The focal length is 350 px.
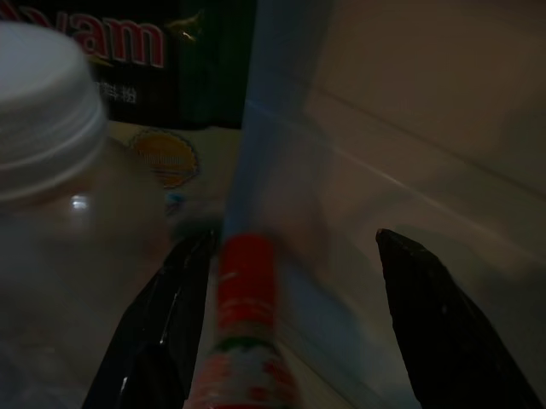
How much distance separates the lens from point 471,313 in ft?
0.233

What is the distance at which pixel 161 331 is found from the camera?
0.067 meters

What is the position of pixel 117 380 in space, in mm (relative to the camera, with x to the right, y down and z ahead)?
(-28, 31, 59)

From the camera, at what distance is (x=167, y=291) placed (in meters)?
0.075

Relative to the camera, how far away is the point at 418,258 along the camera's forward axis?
88mm

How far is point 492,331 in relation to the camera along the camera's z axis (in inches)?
2.61

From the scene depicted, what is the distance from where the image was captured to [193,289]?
0.083 meters

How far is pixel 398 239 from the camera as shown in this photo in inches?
3.85

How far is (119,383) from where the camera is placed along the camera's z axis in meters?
0.058

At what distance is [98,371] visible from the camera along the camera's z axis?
0.201 feet
